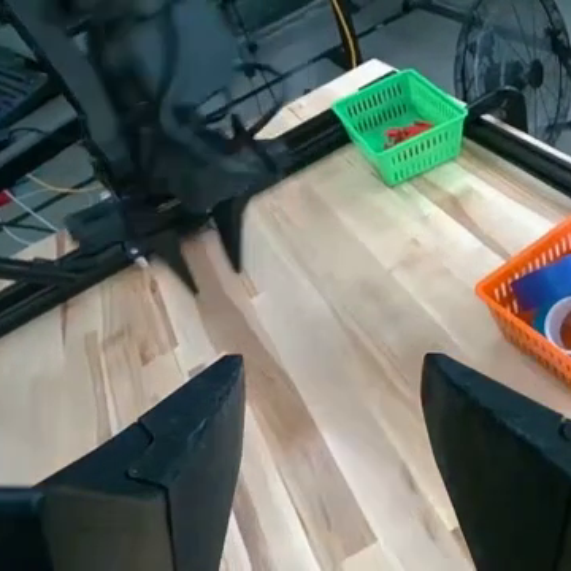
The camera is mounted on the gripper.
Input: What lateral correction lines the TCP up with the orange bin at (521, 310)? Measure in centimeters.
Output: Maybe 16.2 cm to the right.
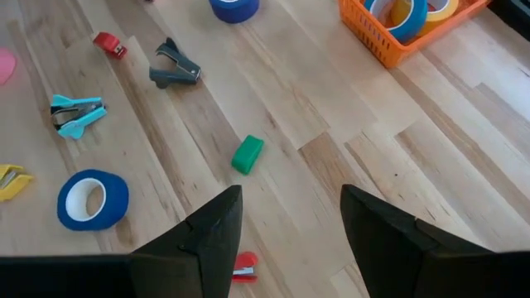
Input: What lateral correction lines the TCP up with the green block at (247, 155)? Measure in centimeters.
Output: Maybe 3.4 cm to the left.
